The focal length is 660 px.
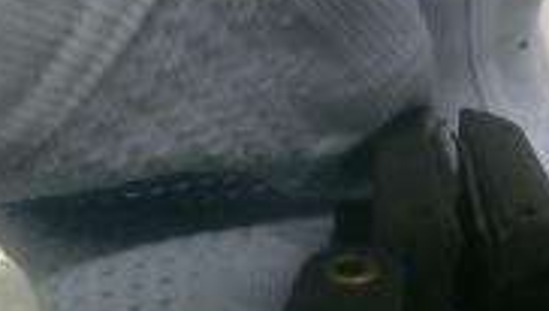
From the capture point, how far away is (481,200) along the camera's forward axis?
0.081 meters

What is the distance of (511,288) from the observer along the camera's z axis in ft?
0.247

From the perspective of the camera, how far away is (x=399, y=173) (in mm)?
84

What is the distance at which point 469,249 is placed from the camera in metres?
0.081

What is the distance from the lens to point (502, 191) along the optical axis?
79 millimetres

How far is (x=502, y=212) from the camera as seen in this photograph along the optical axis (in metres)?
0.076

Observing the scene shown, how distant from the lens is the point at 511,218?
0.074 metres

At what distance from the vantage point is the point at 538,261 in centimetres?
7.4

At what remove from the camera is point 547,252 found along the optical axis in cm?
7.3
